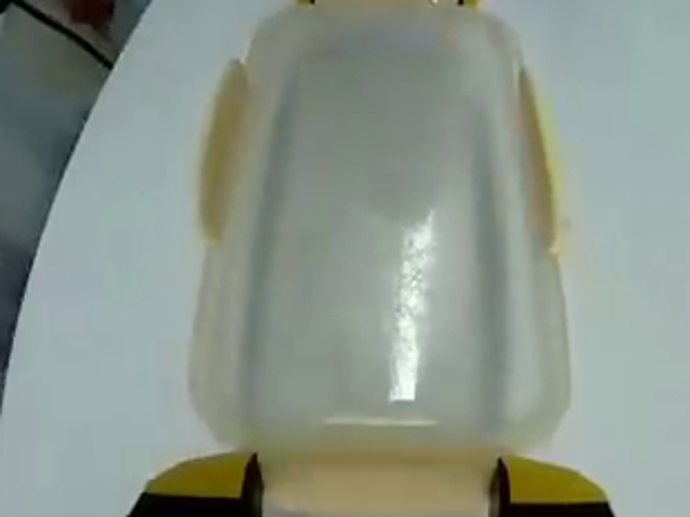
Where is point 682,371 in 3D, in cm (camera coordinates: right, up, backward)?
(15.8, -5.7, -17.6)

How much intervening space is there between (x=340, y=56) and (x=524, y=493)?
0.191 metres

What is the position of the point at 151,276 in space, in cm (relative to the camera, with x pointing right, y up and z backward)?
(-9.1, -0.9, -20.9)

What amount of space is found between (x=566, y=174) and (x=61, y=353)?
268 mm

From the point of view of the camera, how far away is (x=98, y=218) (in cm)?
22.2

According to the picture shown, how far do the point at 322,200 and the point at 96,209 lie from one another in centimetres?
12.9

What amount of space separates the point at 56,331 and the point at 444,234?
0.191 metres

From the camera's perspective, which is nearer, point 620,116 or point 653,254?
point 653,254

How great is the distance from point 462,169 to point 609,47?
16.9cm

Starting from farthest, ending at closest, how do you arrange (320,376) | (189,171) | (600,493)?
(189,171)
(320,376)
(600,493)

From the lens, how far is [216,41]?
0.863 ft

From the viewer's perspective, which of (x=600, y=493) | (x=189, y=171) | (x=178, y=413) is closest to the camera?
(x=600, y=493)

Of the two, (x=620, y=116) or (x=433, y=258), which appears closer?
(x=433, y=258)

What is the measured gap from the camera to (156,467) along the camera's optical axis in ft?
0.581

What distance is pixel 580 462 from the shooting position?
0.167 meters

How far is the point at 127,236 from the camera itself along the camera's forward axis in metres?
0.217

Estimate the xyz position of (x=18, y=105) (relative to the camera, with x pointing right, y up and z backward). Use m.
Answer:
(-0.197, 0.087, -0.220)

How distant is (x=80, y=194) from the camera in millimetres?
228

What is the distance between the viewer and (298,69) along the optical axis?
20.5cm

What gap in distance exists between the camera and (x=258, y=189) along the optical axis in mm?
190

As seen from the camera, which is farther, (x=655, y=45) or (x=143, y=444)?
(x=655, y=45)

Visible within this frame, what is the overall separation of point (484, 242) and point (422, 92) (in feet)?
0.244

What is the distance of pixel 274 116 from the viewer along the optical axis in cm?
19.9
